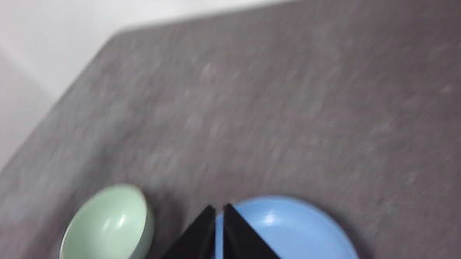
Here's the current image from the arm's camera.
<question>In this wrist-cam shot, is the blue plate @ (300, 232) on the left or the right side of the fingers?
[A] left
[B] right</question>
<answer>[B]</answer>
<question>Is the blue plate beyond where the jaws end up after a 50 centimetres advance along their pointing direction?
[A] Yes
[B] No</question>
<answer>[B]</answer>
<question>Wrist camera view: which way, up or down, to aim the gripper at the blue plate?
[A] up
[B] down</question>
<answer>[B]</answer>
